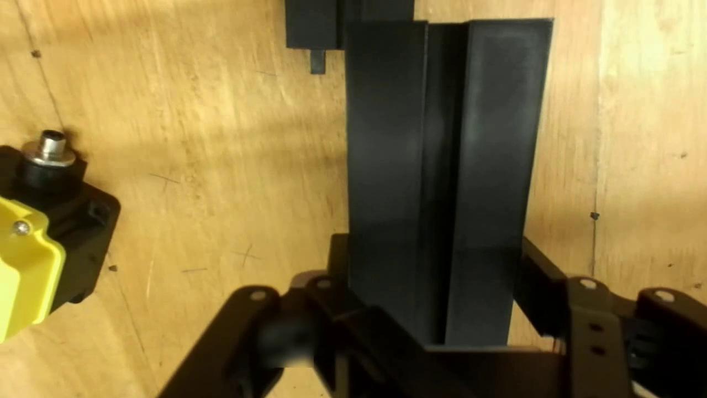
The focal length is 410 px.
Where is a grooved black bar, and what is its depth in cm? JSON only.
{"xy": [509, 43], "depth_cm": 12.1}
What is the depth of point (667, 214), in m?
0.233
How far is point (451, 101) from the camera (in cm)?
13.7
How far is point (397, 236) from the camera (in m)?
0.144
